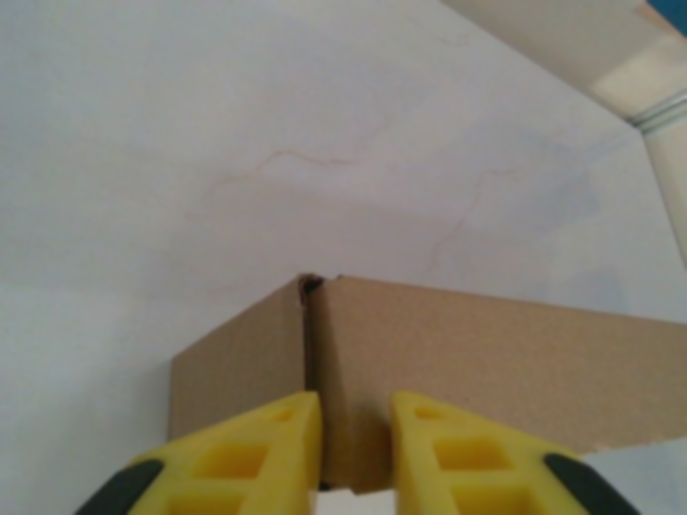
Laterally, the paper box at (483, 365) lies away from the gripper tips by 0.039 metres to the right.
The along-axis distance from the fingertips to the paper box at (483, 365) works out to 0.028 metres.
